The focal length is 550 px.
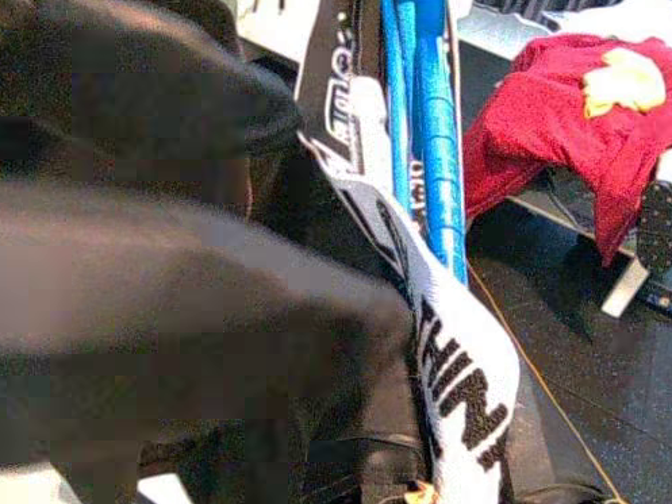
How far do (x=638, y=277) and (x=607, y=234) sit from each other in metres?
0.272

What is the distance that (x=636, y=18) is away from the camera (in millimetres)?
1302

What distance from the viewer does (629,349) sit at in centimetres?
120.7

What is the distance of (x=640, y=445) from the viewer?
1015 millimetres

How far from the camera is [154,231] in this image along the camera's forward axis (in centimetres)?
6.9

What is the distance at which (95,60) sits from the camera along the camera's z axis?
0.325 ft

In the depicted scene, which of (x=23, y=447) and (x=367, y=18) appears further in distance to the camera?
(x=367, y=18)

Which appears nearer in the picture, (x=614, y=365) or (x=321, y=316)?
(x=321, y=316)

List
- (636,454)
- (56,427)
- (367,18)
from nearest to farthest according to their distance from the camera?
(56,427) → (367,18) → (636,454)

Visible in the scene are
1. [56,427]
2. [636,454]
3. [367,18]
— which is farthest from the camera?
[636,454]

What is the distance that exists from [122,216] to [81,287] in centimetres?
1.0

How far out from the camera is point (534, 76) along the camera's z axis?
1130 mm

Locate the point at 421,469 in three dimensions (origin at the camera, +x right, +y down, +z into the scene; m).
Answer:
(0.009, 0.024, 0.059)

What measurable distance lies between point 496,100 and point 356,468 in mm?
1156

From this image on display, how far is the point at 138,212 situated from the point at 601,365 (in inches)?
49.92

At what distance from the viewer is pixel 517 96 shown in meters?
1.107

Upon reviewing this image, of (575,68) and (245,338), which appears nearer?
(245,338)

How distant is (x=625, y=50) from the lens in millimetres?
1189

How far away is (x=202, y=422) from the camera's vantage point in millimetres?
71

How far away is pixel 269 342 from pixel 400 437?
20 mm

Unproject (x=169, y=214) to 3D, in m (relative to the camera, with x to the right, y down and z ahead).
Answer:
(-0.022, -0.005, 0.073)

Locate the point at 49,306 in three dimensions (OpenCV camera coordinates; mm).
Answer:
(-32, 6, 63)

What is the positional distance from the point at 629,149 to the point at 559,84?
20.9 centimetres
